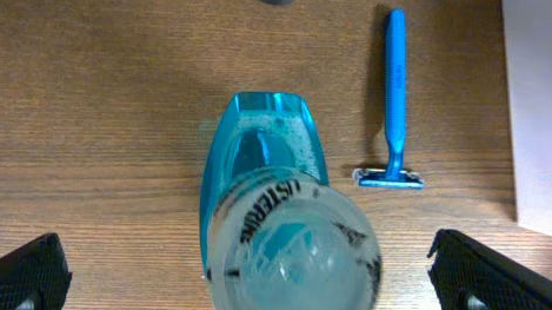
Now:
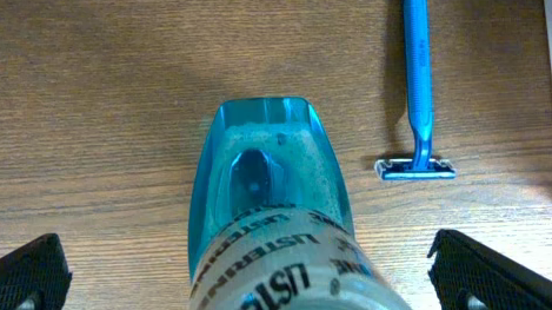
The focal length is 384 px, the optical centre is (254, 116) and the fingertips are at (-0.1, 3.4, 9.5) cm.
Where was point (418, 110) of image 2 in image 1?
[393, 125]
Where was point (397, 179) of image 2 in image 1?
[371, 186]
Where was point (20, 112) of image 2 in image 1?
[37, 102]
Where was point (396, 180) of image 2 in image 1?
[370, 188]
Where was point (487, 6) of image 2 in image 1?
[457, 41]
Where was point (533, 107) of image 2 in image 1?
[493, 132]
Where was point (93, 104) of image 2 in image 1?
[105, 100]
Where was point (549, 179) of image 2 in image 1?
[504, 197]
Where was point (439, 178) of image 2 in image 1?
[409, 188]
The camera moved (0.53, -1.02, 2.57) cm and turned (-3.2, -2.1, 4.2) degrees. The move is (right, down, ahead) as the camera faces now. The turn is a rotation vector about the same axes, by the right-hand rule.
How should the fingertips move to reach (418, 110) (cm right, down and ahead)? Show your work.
Same point in image 1: (393, 125)
Lens distortion: small
With the camera's turn undone = (393, 125) rotated by (3.2, 2.1, -4.2) degrees = (409, 93)
Parallax in y = 93 - 110 = -17 px
Pixels from centre = 93 - 116 = -23 px
Depth = (focal length × move down - pixels from centre × move ahead) / parallax = (384 × (-1.02) - (-23) × 2.57) / (-17) = (-391.68 - (-59.11)) / (-17) = -332.57 / (-17) = 19.6 cm
Right of the camera = (x - centre x) × depth / focal length = (418 - 254) × 19.6 / 384 = 8.4 cm
Down from the camera = (y - centre y) × depth / focal length = (110 - 116) × 19.6 / 384 = -0.3 cm
Offset = (right, down, depth) - fingertips = (8.4, -0.3, 19.6) - (-0.1, 3.4, 9.5) = (8.5, -3.7, 10.1) cm
Between the fingers? no
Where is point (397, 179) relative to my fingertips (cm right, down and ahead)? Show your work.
Same point in image 1: (371, 186)
Lens distortion: small
With the camera's turn undone = (371, 186) rotated by (3.2, 2.1, -4.2) degrees = (390, 155)
Parallax in y = 155 - 179 = -24 px
Pixels from centre = 155 - 116 = 39 px
Depth = (focal length × move down - pixels from centre × move ahead) / parallax = (384 × (-1.02) - 39 × 2.57) / (-24) = (-391.68 - 100.23) / (-24) = -491.91 / (-24) = 20.5 cm
Right of the camera = (x - centre x) × depth / focal length = (397 - 254) × 20.5 / 384 = 7.6 cm
Down from the camera = (y - centre y) × depth / focal length = (179 - 116) × 20.5 / 384 = 3.4 cm
Offset = (right, down, depth) - fingertips = (7.6, 3.4, 20.5) - (-0.1, 3.4, 9.5) = (7.7, 0.0, 11.0) cm
Between the fingers? no
